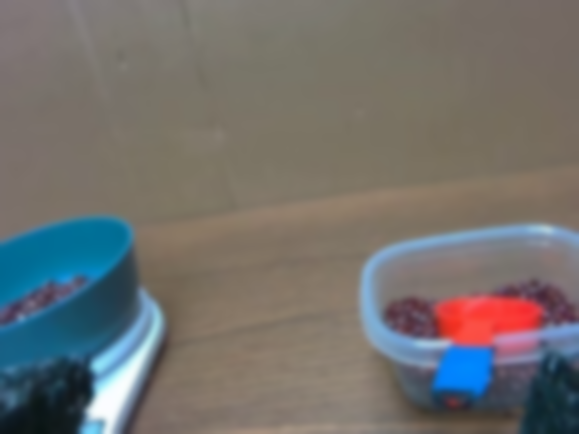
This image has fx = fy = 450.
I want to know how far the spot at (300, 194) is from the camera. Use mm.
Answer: 638 mm
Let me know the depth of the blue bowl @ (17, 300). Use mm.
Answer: 425 mm
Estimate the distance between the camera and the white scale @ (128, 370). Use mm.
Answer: 355 mm
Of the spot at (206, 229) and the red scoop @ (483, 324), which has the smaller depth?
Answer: the red scoop @ (483, 324)
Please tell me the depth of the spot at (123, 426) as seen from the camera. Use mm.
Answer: 337 mm
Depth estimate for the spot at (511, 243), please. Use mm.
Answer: 325 mm
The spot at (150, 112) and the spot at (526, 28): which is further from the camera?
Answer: the spot at (150, 112)
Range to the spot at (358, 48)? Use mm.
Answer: 547 mm
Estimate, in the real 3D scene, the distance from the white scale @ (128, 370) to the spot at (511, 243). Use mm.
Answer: 305 mm
